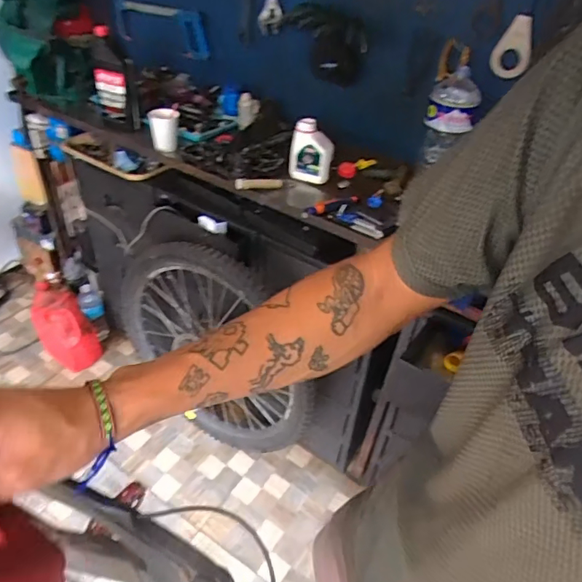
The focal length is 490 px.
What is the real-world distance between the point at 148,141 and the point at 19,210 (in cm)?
92.6

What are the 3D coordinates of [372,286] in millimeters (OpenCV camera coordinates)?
(70, -4, 417)

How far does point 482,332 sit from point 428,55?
109.0 cm

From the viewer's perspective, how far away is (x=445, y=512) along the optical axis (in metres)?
0.376

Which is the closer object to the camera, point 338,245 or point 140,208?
point 338,245

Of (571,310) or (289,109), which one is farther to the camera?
(289,109)

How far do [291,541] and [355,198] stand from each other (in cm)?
100.4

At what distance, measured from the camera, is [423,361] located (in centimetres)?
110.6

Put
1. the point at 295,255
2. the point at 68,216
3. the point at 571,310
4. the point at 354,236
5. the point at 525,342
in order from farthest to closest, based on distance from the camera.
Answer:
the point at 68,216 → the point at 295,255 → the point at 354,236 → the point at 525,342 → the point at 571,310

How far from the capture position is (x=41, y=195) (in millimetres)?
1912

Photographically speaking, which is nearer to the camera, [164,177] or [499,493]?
[499,493]

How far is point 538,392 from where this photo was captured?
26.0cm

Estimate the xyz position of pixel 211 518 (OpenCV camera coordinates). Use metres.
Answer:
(-0.234, 0.665, 1.446)

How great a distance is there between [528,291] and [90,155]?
148.7cm

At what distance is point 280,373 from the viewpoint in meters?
0.406

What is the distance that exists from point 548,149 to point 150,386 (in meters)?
0.303

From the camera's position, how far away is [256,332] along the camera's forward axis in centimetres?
39.9

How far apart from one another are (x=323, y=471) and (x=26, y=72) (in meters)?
1.490

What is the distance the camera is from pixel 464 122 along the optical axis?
1.040 metres

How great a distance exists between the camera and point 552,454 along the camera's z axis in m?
0.248

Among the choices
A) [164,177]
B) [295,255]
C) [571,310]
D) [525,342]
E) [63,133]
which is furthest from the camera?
[63,133]

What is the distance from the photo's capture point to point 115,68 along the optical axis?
1247mm

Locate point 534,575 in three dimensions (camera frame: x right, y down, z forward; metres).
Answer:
(0.132, 0.154, 0.266)
